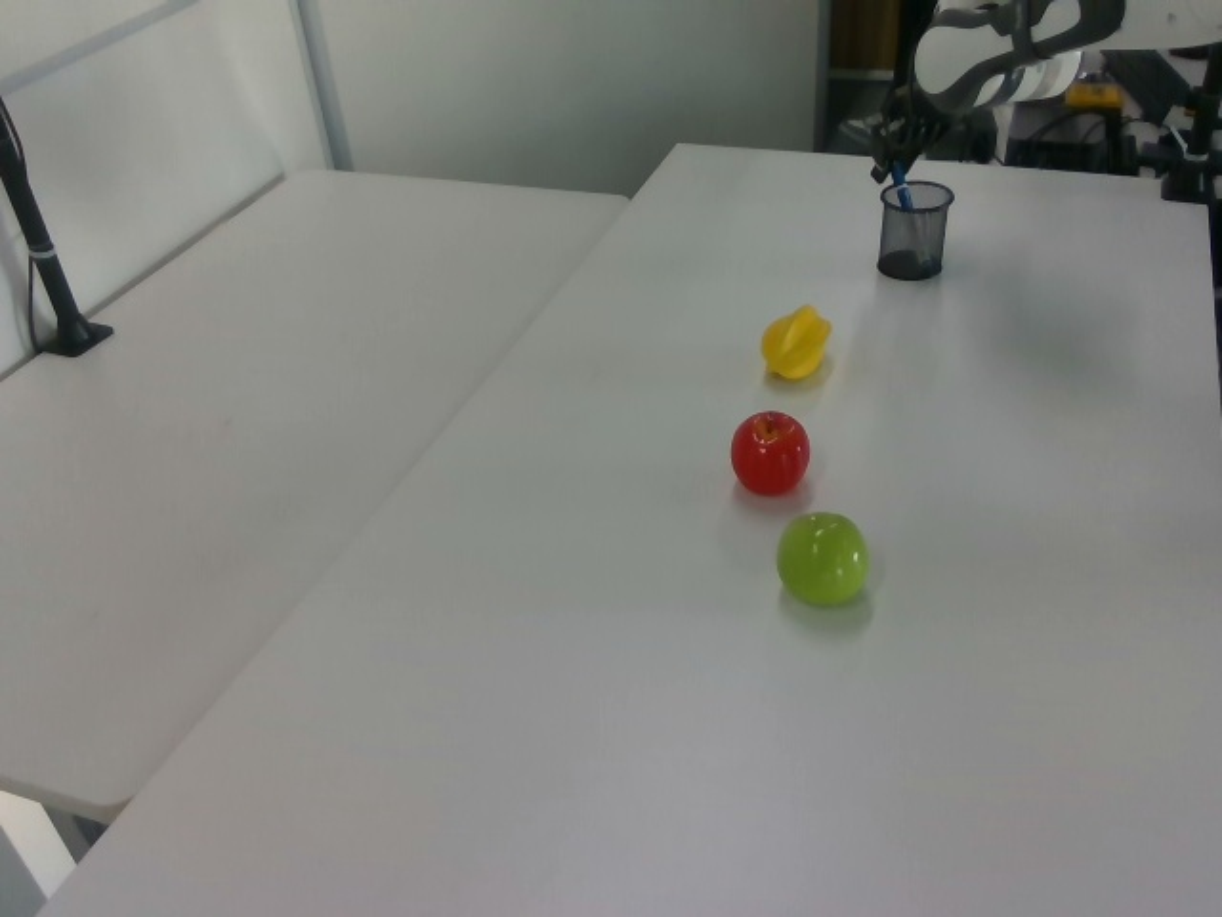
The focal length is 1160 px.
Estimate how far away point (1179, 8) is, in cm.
99.4
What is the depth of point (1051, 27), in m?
1.073
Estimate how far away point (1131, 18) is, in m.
1.023
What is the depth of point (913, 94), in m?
1.381
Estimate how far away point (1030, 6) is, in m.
1.089
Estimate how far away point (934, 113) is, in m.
1.380
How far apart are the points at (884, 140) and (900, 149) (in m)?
0.048
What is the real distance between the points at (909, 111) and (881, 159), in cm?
6.9
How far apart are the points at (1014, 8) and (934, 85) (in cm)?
11.5
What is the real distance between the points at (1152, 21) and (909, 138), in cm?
42.9
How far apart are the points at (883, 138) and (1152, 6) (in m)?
0.424
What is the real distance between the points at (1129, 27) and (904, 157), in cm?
49.3
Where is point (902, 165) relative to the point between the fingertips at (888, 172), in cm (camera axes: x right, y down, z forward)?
1.8, -1.1, 0.4
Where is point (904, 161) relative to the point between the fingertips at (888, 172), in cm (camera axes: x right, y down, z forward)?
2.0, -1.5, -0.1
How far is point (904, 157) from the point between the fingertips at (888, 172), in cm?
2.7
